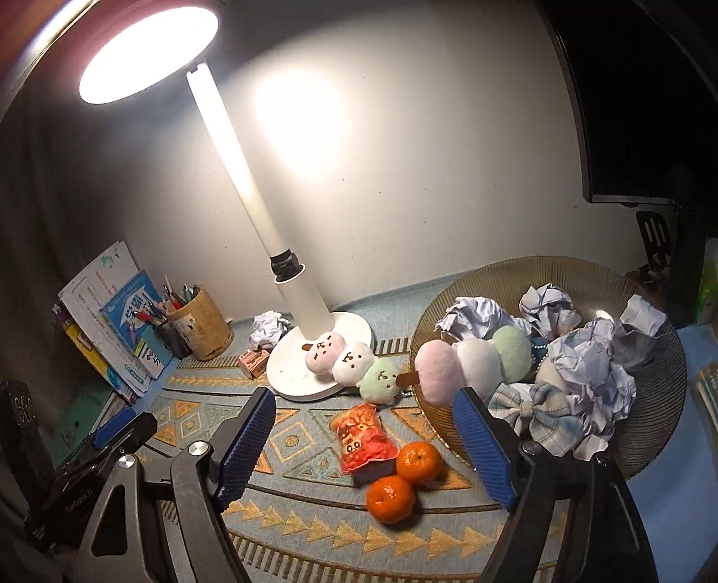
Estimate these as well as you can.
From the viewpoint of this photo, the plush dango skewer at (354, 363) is 291 mm away.
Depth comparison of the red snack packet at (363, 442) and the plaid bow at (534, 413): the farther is the red snack packet.
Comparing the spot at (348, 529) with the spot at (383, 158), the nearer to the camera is the spot at (348, 529).
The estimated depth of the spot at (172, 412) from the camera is 387 mm.
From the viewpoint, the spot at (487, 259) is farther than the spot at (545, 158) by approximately 107 mm.
